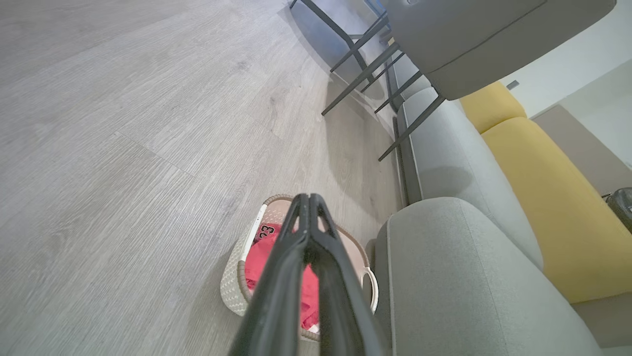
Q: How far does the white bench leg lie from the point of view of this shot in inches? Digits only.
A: Can't see any white bench leg.
Q: Tell me the distance from the viewpoint to the laundry basket. (in inches) Digits only.
A: 15.9
Q: yellow cushion visible?
A: Yep.
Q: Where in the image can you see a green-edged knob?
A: Not found.
